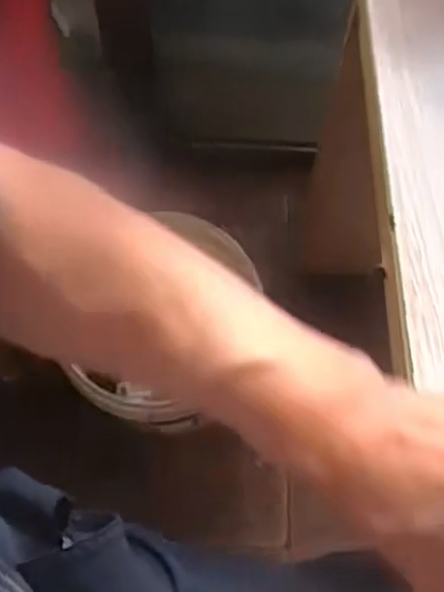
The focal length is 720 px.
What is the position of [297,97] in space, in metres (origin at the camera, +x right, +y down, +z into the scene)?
(0.144, -0.383, 1.351)

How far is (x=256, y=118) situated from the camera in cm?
138.1

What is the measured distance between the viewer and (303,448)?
12.28 inches

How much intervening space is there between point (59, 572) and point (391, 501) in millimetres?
247

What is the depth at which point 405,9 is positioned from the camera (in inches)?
17.92

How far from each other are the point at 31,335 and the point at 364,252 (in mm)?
931

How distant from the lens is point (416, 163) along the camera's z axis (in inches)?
16.13

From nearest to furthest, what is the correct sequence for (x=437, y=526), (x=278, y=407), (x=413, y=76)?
(x=437, y=526), (x=278, y=407), (x=413, y=76)

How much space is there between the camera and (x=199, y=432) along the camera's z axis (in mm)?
1067

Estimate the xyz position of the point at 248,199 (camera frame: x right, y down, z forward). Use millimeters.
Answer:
(47, -172, 1270)

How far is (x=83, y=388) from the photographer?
900 millimetres

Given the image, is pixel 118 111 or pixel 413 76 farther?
pixel 118 111

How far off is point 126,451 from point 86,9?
2.477ft

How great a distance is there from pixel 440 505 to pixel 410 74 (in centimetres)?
26.7

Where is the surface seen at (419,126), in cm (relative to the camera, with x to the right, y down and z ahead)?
(11.9, -10.2, 42.1)

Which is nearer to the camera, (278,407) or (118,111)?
(278,407)

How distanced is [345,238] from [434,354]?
2.864 feet

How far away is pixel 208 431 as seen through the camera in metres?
1.062

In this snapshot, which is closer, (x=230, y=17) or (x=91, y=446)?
(x=91, y=446)

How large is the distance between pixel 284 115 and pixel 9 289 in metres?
1.092

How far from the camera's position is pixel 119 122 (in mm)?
1373

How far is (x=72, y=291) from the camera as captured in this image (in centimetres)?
32.9

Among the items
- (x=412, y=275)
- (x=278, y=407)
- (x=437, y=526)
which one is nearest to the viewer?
(x=437, y=526)
